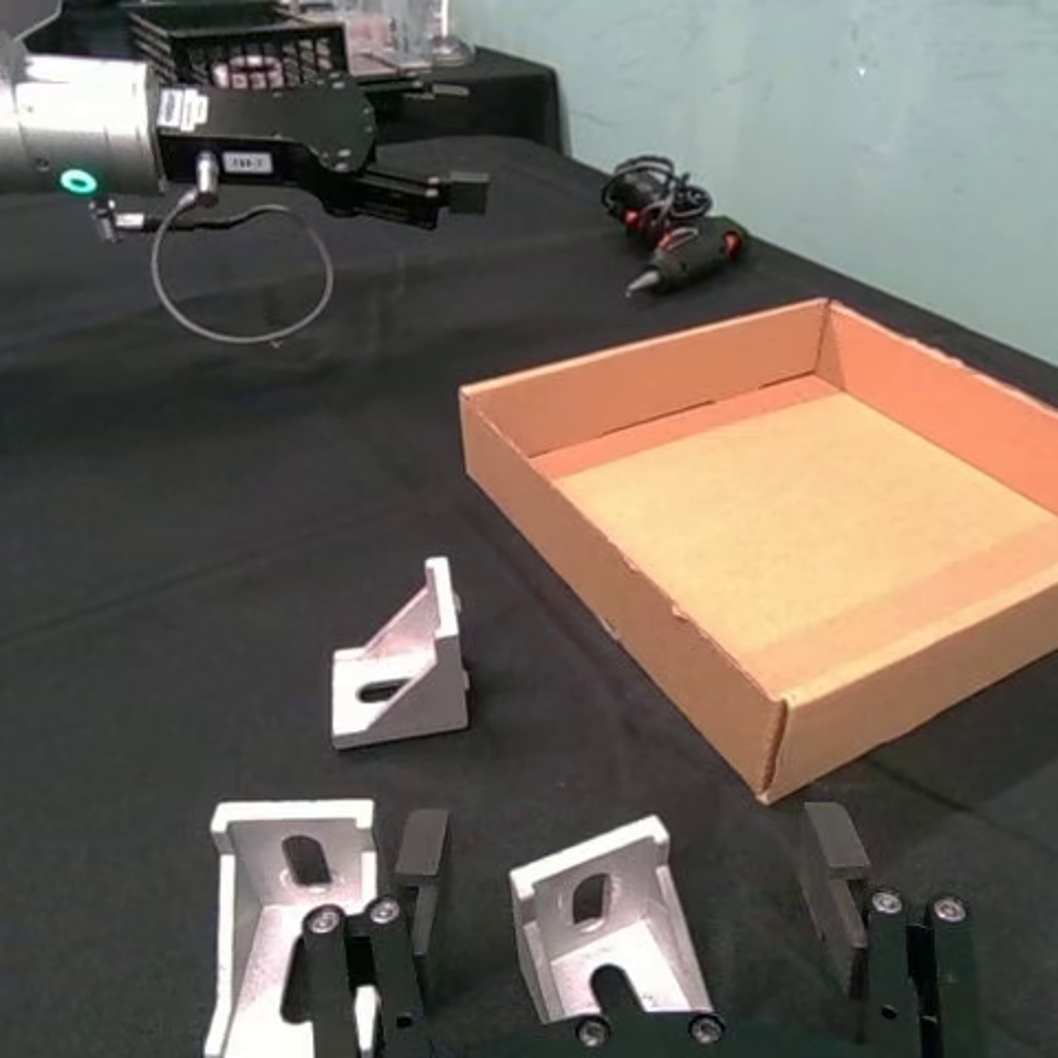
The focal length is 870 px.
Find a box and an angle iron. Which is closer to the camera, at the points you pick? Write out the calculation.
Box: pixel (609, 587), depth ~ 28.4 cm
Angle iron: pixel (607, 933), depth ~ 20.1 cm
Compare the depths: 20.1 < 28.4
Closer: angle iron
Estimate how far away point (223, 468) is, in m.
0.380
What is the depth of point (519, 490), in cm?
32.8
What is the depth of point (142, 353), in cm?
47.1
